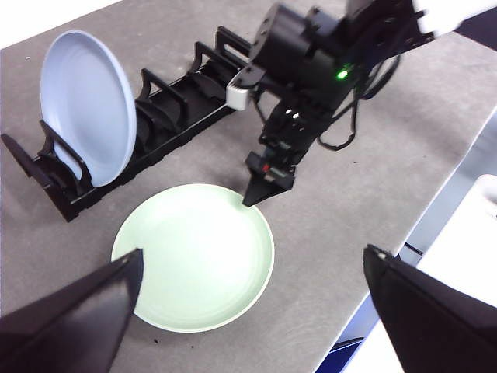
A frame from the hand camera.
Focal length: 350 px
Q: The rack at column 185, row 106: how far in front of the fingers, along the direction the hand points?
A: 42.8 cm
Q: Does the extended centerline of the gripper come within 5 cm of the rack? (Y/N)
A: N
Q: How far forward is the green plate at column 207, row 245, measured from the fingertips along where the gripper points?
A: 29.8 cm
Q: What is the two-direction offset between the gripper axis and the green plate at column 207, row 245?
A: 6.2 cm to the left; 16.5 cm down
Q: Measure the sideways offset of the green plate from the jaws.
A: 6.2 cm to the left
